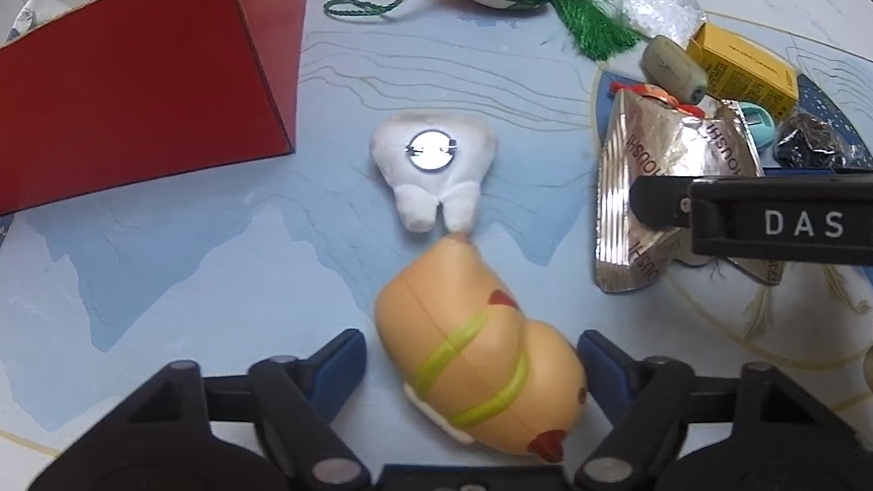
the tan toy width (real): 4.1 centimeters
the tan toy range from camera: 12.0 centimeters
